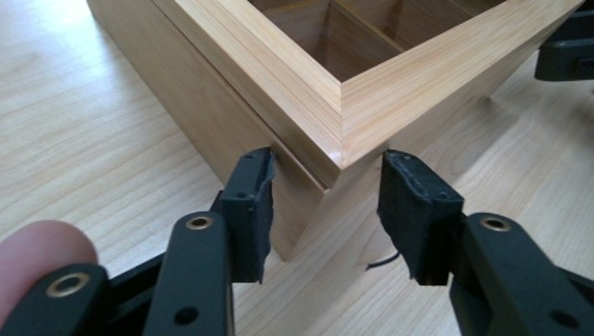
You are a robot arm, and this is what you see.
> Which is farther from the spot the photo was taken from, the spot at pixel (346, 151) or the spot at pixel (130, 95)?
The spot at pixel (130, 95)
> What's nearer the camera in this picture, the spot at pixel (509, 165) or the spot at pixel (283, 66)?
The spot at pixel (283, 66)
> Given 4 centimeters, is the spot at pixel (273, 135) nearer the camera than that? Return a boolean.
False
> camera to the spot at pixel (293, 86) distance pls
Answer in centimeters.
Roughly 9.1 centimeters
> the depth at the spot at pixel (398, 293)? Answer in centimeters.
Roughly 15.4 centimeters
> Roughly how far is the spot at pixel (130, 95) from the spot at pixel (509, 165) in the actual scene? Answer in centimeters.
Roughly 26.2 centimeters
